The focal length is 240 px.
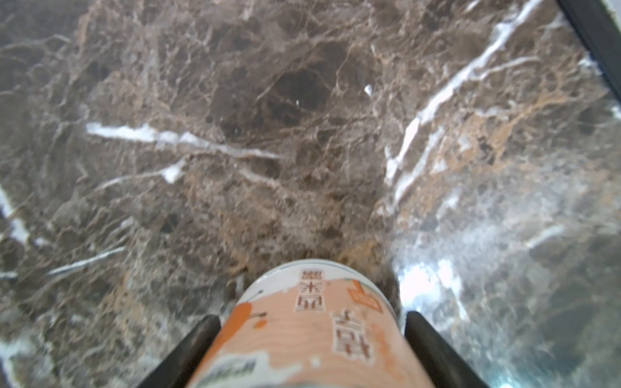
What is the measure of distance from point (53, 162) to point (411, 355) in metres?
0.159

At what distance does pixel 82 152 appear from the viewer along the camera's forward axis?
4.13 inches

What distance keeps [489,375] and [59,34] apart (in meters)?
0.233

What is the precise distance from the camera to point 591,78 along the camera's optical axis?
0.300ft

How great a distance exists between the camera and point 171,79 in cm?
10.0

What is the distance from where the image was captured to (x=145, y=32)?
0.098 meters

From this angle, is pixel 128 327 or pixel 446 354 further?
pixel 128 327

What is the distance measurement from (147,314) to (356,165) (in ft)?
0.379

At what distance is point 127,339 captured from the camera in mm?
113

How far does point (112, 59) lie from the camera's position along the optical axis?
0.328 feet

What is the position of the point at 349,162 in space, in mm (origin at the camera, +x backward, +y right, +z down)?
(-99, 16, -13)

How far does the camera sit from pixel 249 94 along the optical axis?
0.099m

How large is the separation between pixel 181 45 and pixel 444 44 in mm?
107

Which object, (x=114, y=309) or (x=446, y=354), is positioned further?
(x=114, y=309)

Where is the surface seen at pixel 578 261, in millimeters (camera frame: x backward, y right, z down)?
(-99, 113, 26)

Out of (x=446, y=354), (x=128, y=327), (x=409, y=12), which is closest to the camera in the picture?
(x=446, y=354)

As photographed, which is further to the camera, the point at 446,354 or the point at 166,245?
the point at 166,245

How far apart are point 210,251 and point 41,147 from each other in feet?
0.285

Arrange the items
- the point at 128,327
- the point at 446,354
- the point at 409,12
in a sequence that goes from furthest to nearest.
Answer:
the point at 128,327
the point at 409,12
the point at 446,354

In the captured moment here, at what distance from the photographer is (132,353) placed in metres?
0.114

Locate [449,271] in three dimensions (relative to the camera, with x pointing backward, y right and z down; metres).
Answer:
(-0.102, 0.060, 0.031)

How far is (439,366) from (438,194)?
58 mm

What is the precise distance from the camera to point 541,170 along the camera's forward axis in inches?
3.77
